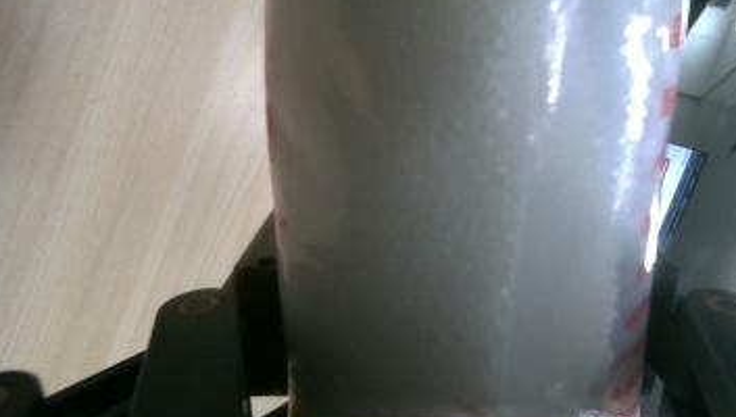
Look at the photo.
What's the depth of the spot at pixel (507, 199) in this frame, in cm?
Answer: 6.0 cm.
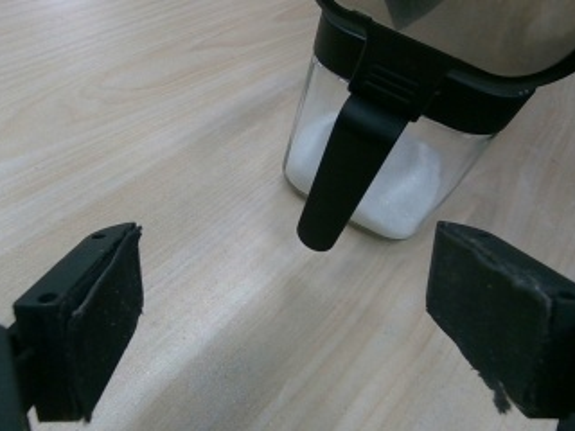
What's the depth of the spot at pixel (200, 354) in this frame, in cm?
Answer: 13.3 cm.
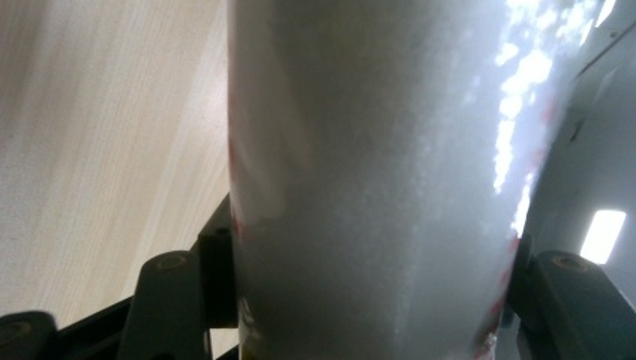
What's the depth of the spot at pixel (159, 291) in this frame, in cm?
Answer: 6.2 cm.
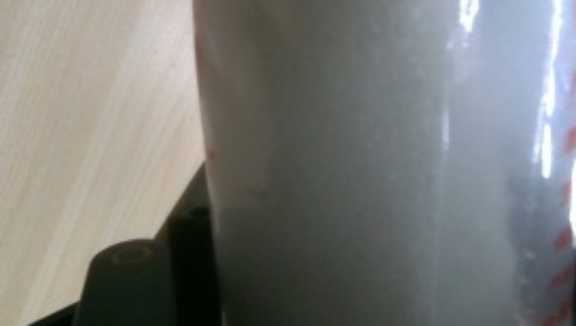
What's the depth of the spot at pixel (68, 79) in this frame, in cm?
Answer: 21.3 cm.
